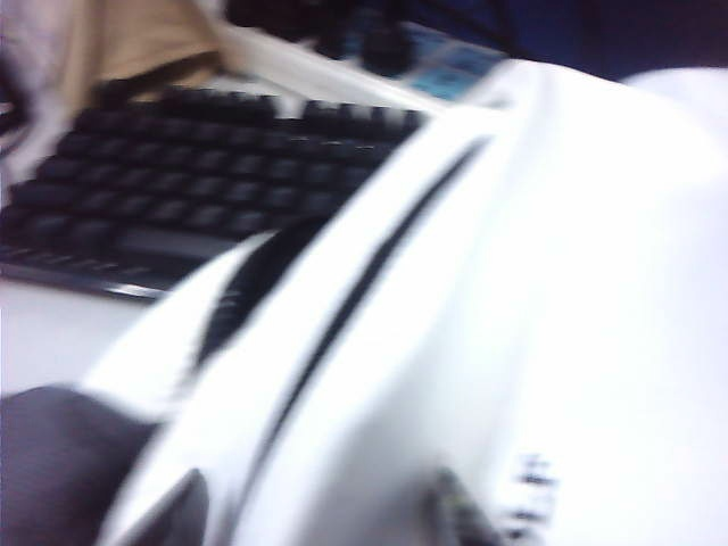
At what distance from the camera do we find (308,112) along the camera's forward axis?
0.29 meters

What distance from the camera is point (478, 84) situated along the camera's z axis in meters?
0.34

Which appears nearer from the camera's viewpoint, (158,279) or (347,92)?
(158,279)

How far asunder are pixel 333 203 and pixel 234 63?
0.19 meters

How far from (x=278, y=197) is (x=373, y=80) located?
5.41 inches

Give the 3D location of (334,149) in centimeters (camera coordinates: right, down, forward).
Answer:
(-1.9, -6.4, 27.1)

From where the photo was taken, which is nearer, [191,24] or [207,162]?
[207,162]

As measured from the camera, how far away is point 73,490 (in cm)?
13.5

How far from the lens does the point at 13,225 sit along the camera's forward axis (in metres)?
0.26

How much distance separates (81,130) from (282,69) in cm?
13.7

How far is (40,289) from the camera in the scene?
26.4 cm

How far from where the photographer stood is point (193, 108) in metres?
0.30

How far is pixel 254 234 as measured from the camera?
23.6 cm

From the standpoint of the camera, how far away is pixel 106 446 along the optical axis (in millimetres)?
142

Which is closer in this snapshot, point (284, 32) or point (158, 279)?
point (158, 279)

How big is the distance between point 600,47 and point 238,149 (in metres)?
0.22

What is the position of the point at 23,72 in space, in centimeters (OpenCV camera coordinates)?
(-23.2, -13.3, 34.6)

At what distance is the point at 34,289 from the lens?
0.868 ft

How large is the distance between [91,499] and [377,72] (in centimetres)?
29.6

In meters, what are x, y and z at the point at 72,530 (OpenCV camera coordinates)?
(-0.076, 0.066, 0.132)

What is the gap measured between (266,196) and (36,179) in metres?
0.13
